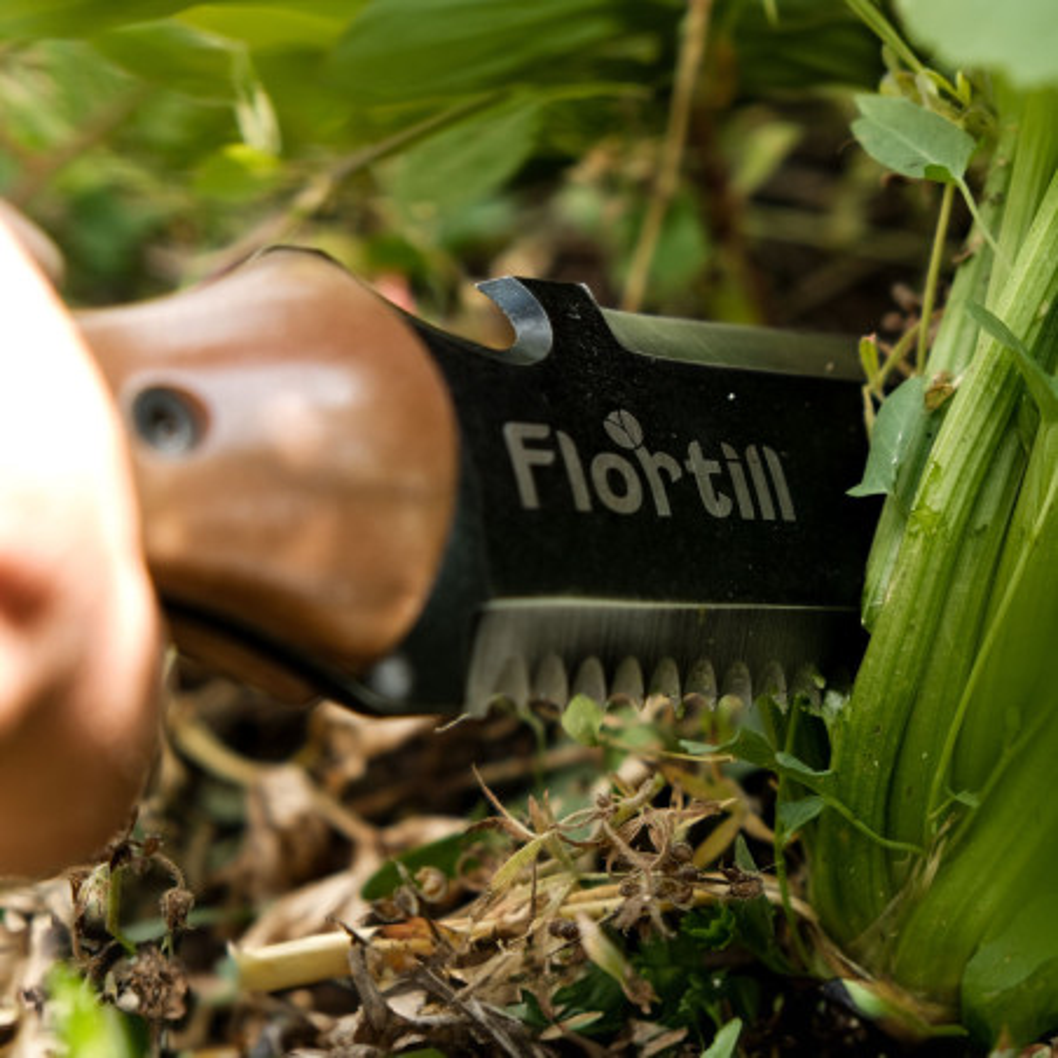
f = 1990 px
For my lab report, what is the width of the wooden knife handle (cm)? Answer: Roughly 5.3 centimetres.
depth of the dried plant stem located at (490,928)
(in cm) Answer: Roughly 30.9 centimetres.
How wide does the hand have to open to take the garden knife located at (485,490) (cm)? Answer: Roughly 5.7 centimetres.
